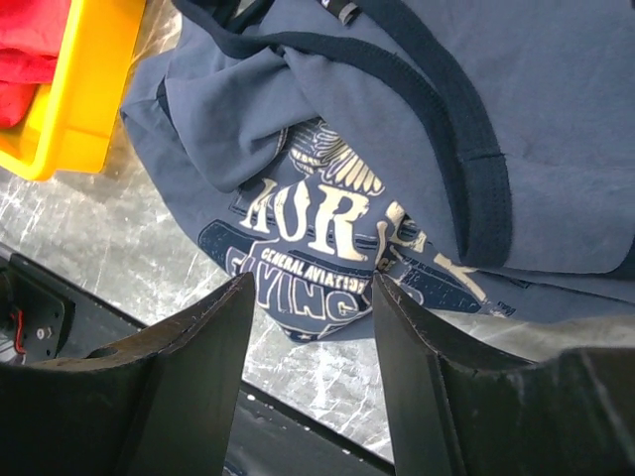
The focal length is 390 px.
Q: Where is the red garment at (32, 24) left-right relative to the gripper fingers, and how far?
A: Just about 10.0 inches to the left.
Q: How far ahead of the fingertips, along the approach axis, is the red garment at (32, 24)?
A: Close to 10.9 inches.
